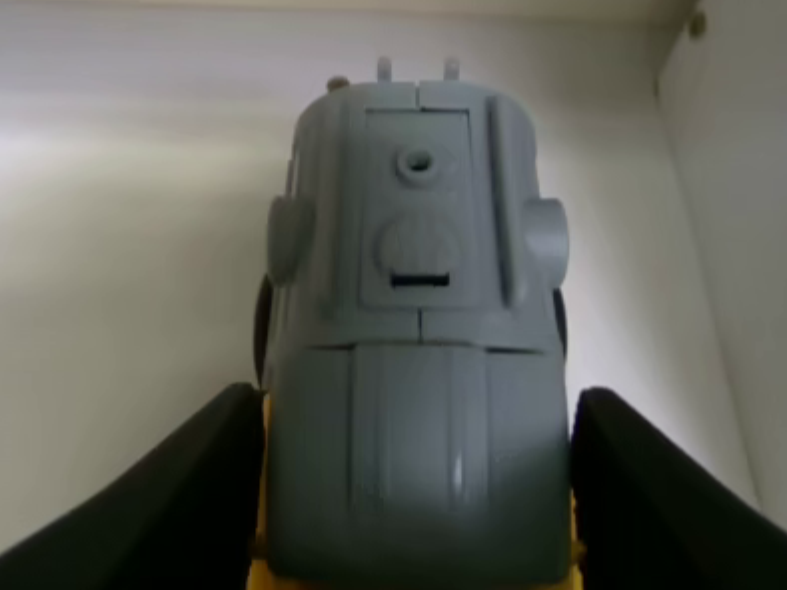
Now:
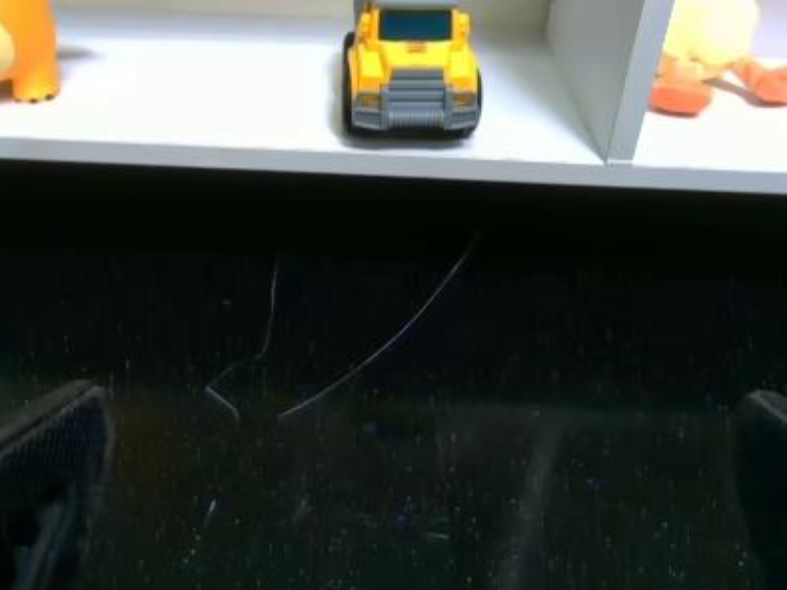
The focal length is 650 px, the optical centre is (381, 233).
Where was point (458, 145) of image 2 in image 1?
out of view
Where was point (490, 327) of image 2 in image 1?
out of view
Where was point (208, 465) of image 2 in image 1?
out of view
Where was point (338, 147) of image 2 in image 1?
out of view
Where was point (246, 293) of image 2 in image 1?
out of view
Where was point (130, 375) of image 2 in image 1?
out of view
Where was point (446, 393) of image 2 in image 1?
out of view
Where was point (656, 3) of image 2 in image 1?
out of view
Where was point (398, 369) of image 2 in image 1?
out of view
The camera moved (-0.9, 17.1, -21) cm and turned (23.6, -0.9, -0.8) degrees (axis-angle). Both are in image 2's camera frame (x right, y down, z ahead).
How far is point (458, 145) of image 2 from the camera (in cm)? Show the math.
Match in image 1: out of view, so can't triangulate
Depth by eye ~ 30.0 cm
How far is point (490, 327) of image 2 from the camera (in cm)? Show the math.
Match in image 1: out of view, so can't triangulate
Depth by eye ~ 33.8 cm
